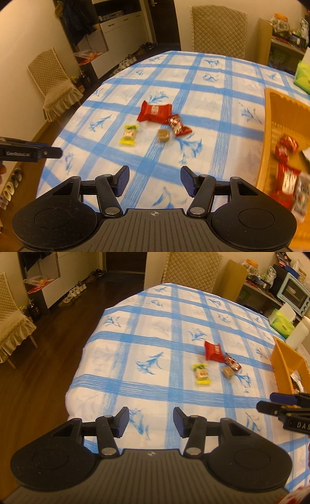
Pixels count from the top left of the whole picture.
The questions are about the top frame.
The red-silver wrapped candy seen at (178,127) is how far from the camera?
26 centimeters.
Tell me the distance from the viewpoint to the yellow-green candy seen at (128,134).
28 centimeters.
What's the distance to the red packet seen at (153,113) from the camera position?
29 centimeters.
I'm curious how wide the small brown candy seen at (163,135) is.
2 centimeters.
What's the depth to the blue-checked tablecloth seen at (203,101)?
32 centimeters.
